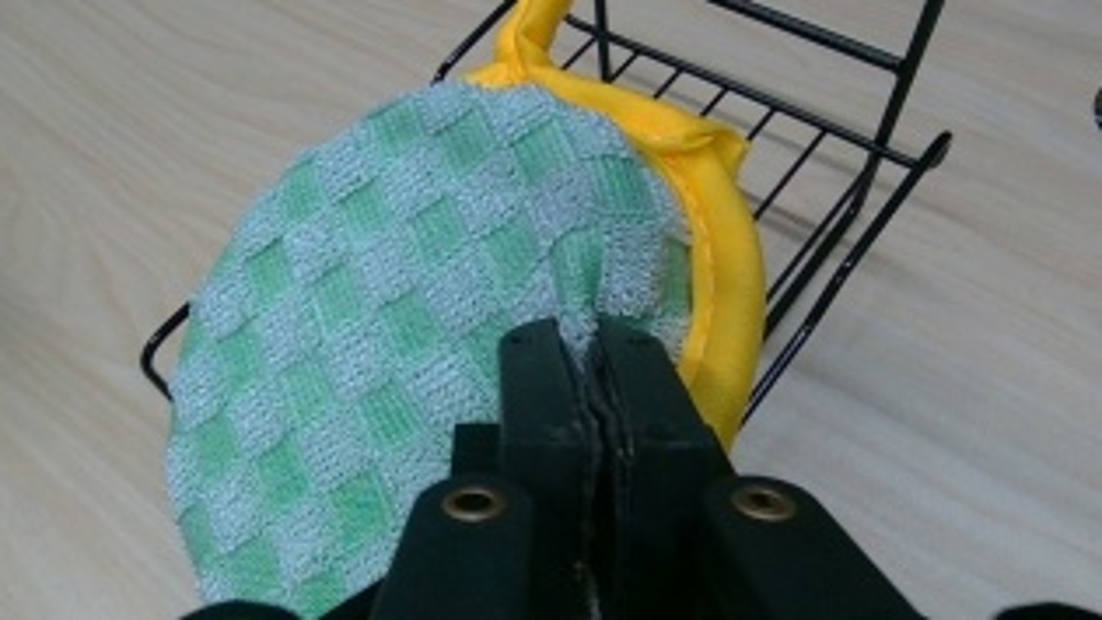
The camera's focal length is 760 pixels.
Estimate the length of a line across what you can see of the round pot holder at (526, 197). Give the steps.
Real size ≈ 12.2 cm
Opposite edges: (198, 568), (719, 127)
Size in the image = √((719 - 198)² + (568 - 127)²) = 683 px
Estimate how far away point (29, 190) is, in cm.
34.8
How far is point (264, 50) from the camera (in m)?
0.36
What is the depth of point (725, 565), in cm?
6.5
